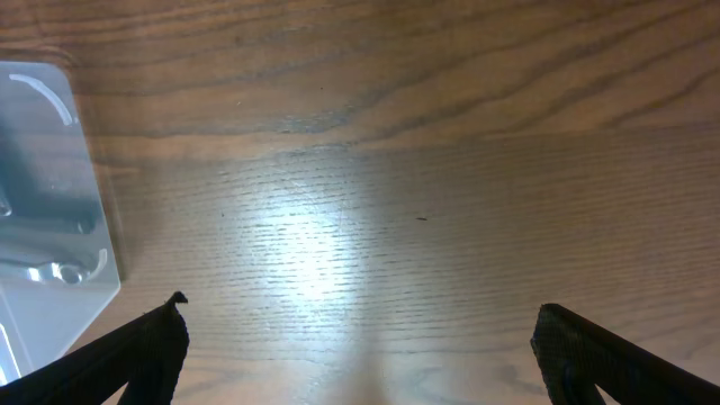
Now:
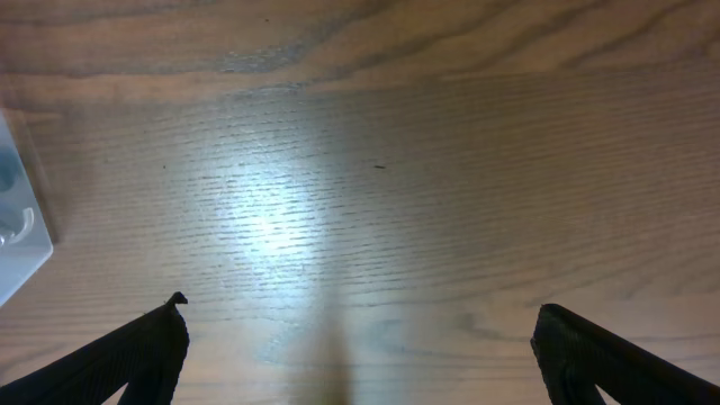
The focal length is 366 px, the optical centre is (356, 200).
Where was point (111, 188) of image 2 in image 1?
[175, 233]
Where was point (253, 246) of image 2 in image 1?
[299, 290]
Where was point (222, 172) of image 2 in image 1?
[274, 221]
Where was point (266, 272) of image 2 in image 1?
[309, 316]
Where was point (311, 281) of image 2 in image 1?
[352, 326]
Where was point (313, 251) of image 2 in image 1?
[355, 297]
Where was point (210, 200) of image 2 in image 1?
[262, 246]
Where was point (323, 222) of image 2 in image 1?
[366, 269]
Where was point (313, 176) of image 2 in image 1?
[358, 226]
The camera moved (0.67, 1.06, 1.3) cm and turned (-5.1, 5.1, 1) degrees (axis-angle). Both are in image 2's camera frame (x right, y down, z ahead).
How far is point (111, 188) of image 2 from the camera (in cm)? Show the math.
Match in image 1: (175, 233)
Lens distortion: small
With the camera's turn undone = (175, 233) rotated by (5.1, -5.1, -1) degrees = (134, 205)
Disparity in x = 134 - 111 = 23 px
Pixels from centre = 134 - 356 = -222 px
Depth = (focal length * move right - pixels from centre * move ahead) / disparity = (366 * 0.67 - (-222) * 1.3) / 23 = (245.22 - (-288.6)) / 23 = 533.82 / 23 = 23.2 cm
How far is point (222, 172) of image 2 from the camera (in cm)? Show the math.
Match in image 1: (274, 221)
Lens distortion: small
With the camera's turn undone = (274, 221) rotated by (5.1, -5.1, -1) degrees = (239, 190)
Disparity in y = 190 - 172 = 18 px
Pixels from centre = 190 - 200 = -10 px
Depth = (focal length * move down - pixels from centre * move ahead) / disparity = (366 * 1.06 - (-10) * 1.3) / 18 = (387.96 - (-13)) / 18 = 400.96 / 18 = 22.3 cm
